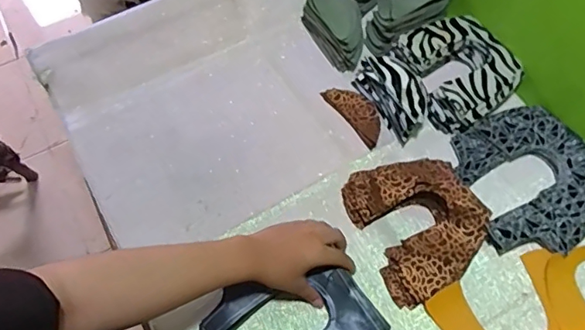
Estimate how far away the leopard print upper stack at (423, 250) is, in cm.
63.6
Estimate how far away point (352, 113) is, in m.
0.73
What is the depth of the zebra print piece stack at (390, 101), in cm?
71.4
